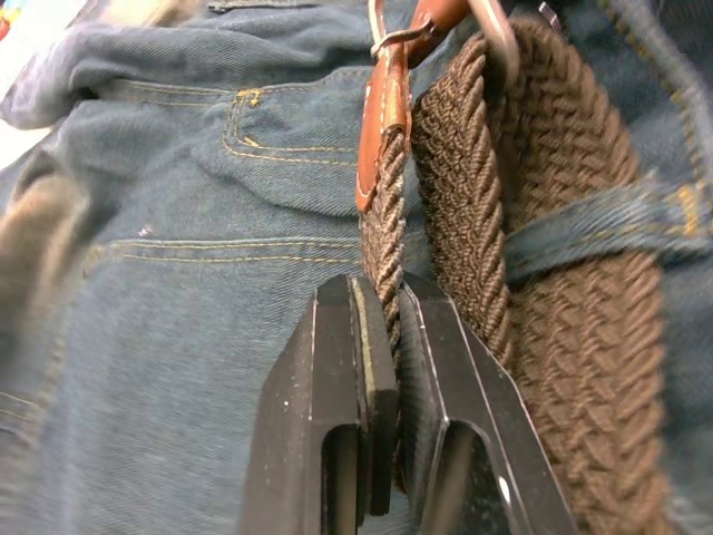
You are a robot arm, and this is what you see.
From where the picture was taken, the braided belt near (557, 323) is about 86 millimetres away.
The distance from the camera to the surface at (368, 312) comes out to 73 millimetres.
Of the surface at (441, 153) and the surface at (30, 282), the camera is closer to the surface at (441, 153).
The surface at (676, 130) has a depth from the camera of 101 millimetres.
